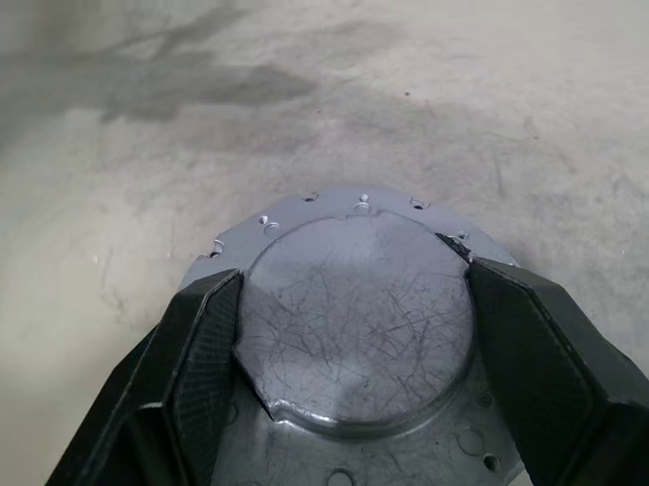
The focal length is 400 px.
Depth to pixel (581, 300), please. Use a full sentence.
The distance between the lens and pixel (581, 300) is 4.7 inches.
Can you tell if pixel (334, 119) is more than 3.9 inches away from the camera? Return a boolean.
true
Compare pixel (162, 192) with pixel (422, 470): which one is closer to the camera? Use a full sentence.
In the depth comparison of pixel (162, 192) and pixel (422, 470), the closer one is pixel (422, 470).
Measure pixel (208, 435) to pixel (334, 119), straight line. Use a full sentence.
The Euclidean distance from pixel (208, 435) to pixel (334, 119) measures 5.8 inches.
Tell me the distance from the viewpoint to pixel (480, 383). Use a full sentence.
The camera is separated from pixel (480, 383) by 3.4 inches.
How do pixel (208, 435) and pixel (465, 87) compare, which is closer to the camera? Use a full sentence.
Of pixel (208, 435) and pixel (465, 87), the one in front from the camera's view is pixel (208, 435).
Distance between pixel (465, 87) and pixel (422, 470) please
Use a full sentence.
Going straight from pixel (465, 87) to pixel (422, 470) covers 6.7 inches.
